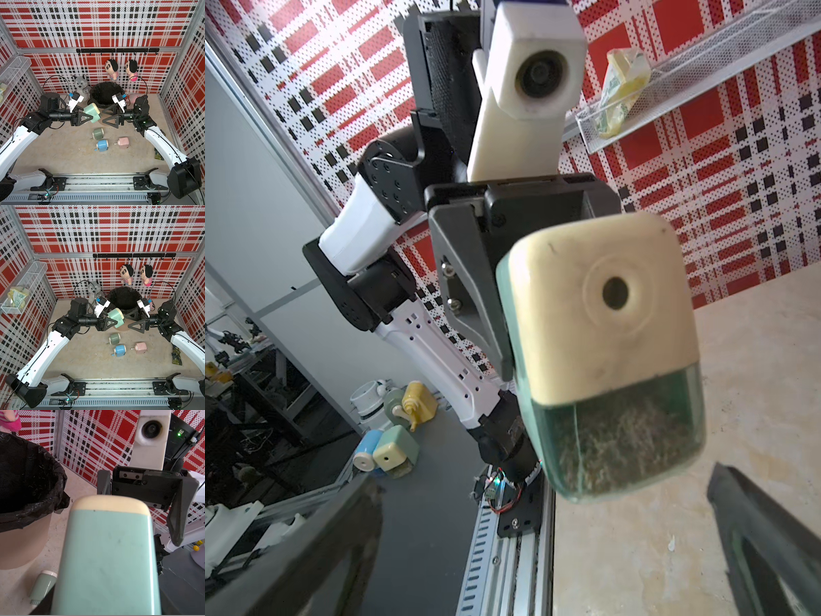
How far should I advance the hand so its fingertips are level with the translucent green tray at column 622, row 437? 1.1 centimetres
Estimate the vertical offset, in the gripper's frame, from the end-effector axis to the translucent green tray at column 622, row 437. 1.1 centimetres up
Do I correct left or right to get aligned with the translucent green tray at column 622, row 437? right
